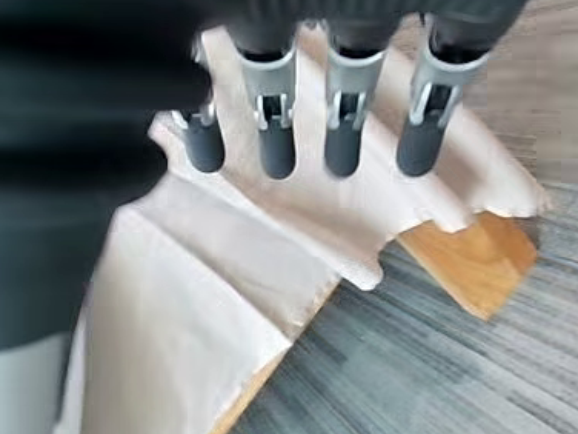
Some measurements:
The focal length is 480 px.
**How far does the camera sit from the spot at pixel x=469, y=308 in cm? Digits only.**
67.0

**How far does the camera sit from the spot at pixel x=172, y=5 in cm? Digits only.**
5.9

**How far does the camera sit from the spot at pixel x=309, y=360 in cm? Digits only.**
86.9

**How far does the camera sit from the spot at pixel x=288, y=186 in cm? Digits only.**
48.2

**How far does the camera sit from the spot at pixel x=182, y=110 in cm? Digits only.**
6.9

